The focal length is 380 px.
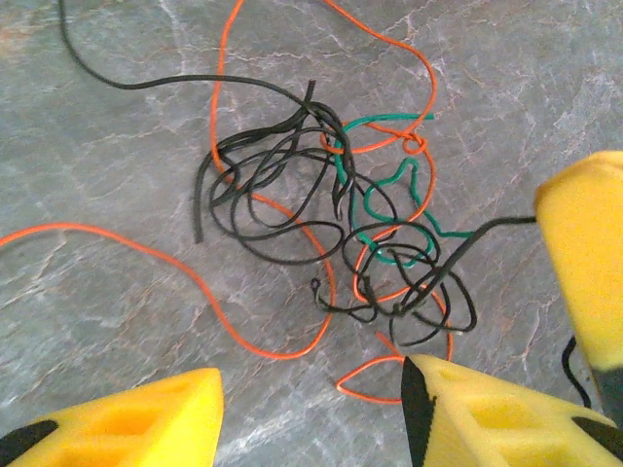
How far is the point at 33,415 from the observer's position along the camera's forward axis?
13.5 centimetres

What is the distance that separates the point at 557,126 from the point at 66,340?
32.6 centimetres

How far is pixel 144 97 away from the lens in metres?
0.16

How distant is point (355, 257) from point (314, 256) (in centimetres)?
2.3

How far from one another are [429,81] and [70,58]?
0.604ft

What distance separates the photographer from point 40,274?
0.454 feet

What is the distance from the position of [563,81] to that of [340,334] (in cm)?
25.8

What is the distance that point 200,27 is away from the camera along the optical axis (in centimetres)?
17.0

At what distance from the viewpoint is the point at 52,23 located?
145 mm

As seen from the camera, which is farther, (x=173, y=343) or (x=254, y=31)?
(x=254, y=31)

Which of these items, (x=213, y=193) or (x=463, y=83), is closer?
(x=213, y=193)

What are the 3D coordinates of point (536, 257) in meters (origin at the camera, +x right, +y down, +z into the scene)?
(0.155, 0.016, 0.257)

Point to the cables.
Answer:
(331,224)

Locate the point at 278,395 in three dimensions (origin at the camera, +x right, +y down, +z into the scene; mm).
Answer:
(-13, 73, 173)

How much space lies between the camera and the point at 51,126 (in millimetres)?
143

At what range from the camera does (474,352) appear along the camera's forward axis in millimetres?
226

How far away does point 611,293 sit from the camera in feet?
0.24

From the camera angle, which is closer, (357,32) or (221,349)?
(221,349)
